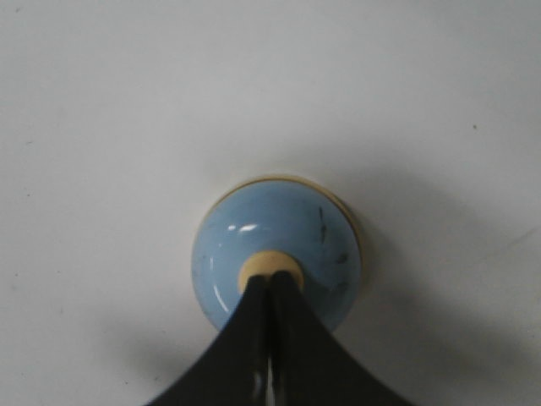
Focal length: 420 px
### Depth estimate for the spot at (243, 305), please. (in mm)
94 millimeters, roughly.

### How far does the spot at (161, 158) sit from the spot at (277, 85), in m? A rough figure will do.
About 0.05 meters apart.

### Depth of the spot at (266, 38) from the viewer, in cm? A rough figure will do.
Roughly 16 centimeters.

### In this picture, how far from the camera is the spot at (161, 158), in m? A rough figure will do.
Maybe 0.17 meters.

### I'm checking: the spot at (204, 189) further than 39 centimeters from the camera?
nope

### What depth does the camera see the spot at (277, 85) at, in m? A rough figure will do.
Roughly 0.16 meters from the viewpoint.

